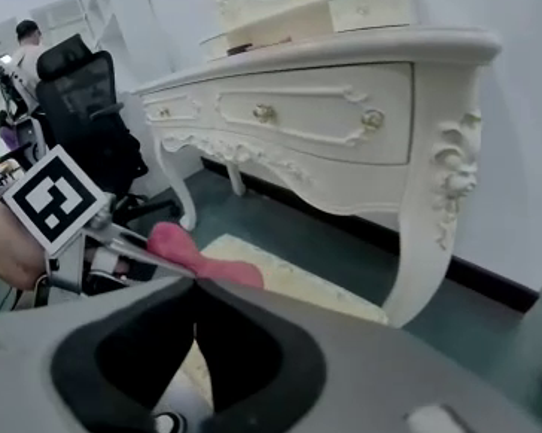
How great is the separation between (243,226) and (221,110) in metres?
0.77

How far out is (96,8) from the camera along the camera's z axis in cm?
85.5

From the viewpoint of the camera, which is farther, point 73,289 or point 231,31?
point 231,31

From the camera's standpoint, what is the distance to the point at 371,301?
2.624 ft

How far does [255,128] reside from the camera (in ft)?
1.32

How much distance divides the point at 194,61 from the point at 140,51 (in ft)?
1.31

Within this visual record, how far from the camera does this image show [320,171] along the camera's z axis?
34.5 centimetres

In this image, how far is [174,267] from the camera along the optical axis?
213 mm

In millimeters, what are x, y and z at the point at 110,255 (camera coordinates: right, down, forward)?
(-136, 41, 166)

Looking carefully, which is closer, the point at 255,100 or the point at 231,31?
the point at 255,100

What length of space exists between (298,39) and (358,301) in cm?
60.6

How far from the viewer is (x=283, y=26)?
48.9cm

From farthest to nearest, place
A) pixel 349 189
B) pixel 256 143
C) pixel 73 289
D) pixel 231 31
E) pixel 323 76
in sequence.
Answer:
pixel 231 31
pixel 256 143
pixel 349 189
pixel 323 76
pixel 73 289

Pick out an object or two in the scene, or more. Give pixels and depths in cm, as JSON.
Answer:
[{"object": "cloth", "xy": [218, 267], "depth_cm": 25.4}]

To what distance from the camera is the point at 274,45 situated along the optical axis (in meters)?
0.47

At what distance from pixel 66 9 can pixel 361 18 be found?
4078mm

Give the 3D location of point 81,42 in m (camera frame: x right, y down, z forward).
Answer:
(-0.918, -0.872, 0.634)

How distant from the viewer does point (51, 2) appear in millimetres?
1077
